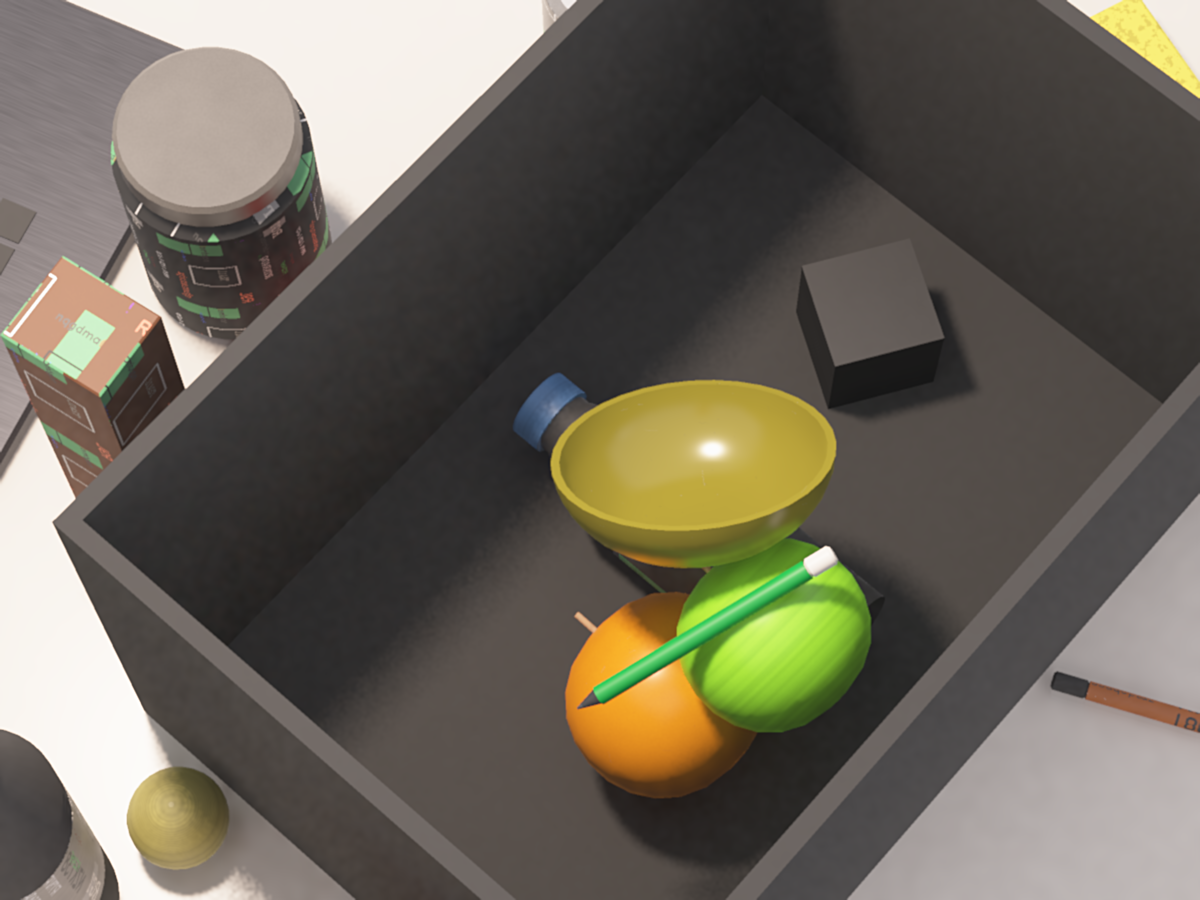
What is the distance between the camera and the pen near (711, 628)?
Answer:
3.6 feet
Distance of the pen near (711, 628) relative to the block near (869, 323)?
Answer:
0.7 feet
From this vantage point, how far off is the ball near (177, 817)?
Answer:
3.9 feet
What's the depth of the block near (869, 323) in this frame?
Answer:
4.1 feet
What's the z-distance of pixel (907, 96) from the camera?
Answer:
4.1 feet
